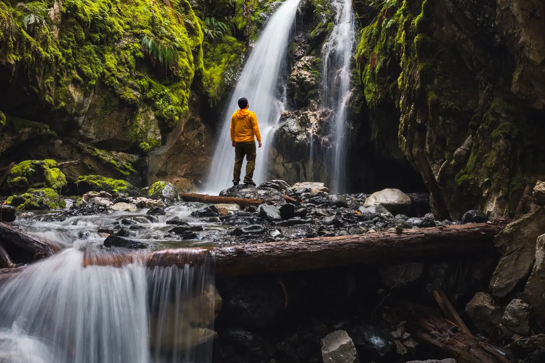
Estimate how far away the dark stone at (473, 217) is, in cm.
560.5
